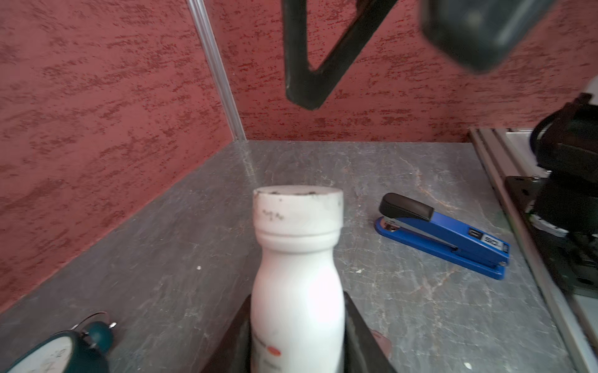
From the camera, how far is the blue stapler, in centimeters? A rough figure will do. Number only.
29
Ignore everything else; how wide is the blue stapler, in centimeters? A rough figure will do. Number only.
5
Checking: how far is the white bottle at pixel (297,301) from the blue stapler at pixel (410,223), in centimeters? A rough figure will do. Number only.
27
Could you estimate how far the white bottle is from the camera, in centimeters? A rough figure will do. Number only.
6
